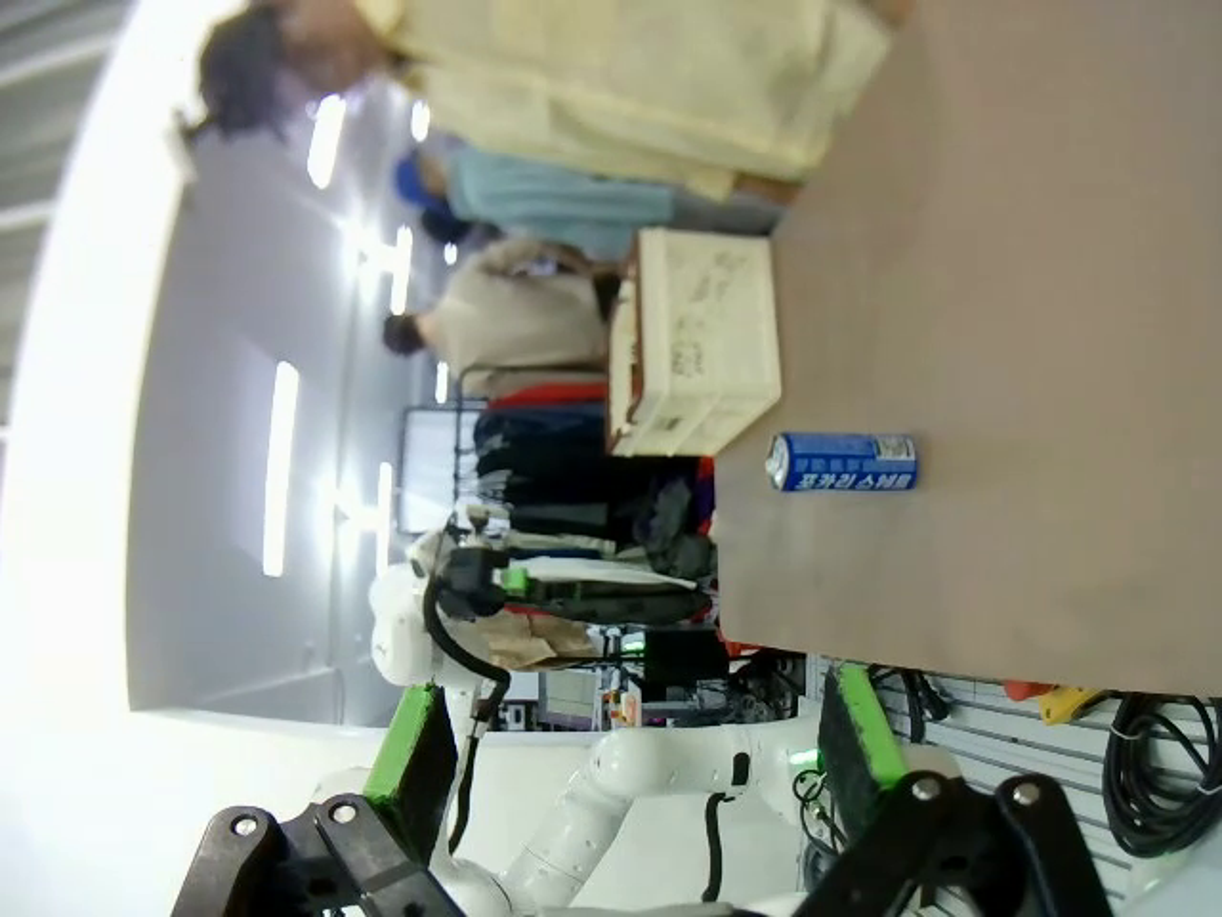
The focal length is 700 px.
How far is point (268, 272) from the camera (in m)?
2.704
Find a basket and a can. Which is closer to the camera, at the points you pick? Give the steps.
Basket: pixel (703, 342), depth ≈ 91.4 cm
Can: pixel (844, 463), depth ≈ 57.6 cm
Compare the depths: 57.6 < 91.4
Closer to the camera: can
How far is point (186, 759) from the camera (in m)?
1.498
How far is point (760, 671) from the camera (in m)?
2.170
